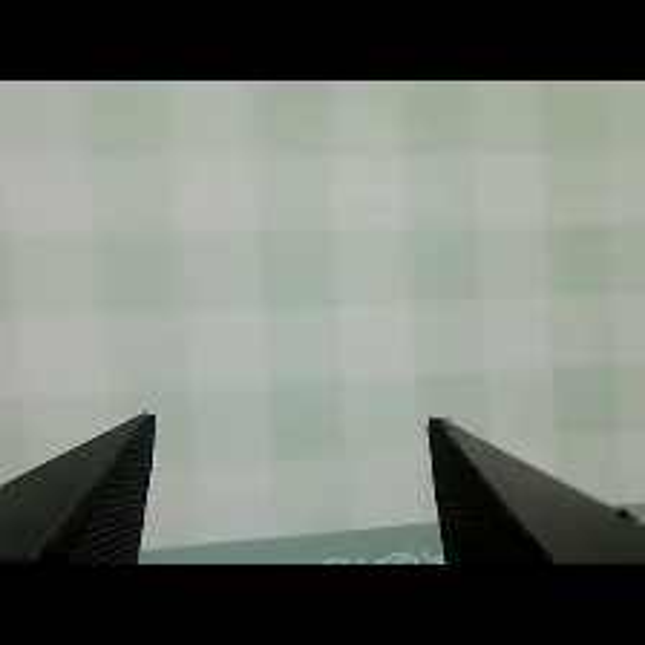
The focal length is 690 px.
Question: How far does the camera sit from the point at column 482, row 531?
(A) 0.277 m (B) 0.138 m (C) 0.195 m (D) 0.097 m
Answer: D

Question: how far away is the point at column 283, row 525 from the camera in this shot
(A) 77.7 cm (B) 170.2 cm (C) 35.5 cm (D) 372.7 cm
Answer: C

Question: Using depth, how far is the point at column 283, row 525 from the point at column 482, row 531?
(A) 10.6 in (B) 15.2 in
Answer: A

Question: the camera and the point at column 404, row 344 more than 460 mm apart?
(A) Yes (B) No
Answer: B

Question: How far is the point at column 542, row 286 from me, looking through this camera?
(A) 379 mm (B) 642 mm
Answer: A

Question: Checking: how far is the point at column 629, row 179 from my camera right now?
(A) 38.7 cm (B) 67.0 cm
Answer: A

